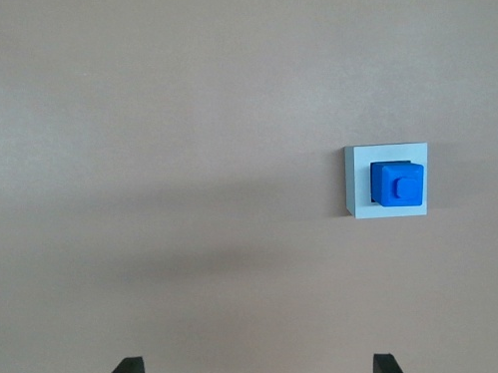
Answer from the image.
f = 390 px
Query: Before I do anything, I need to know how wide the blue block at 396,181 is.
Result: Close to 6.0cm.
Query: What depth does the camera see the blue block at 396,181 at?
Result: It's roughly 41.7cm from the lens.
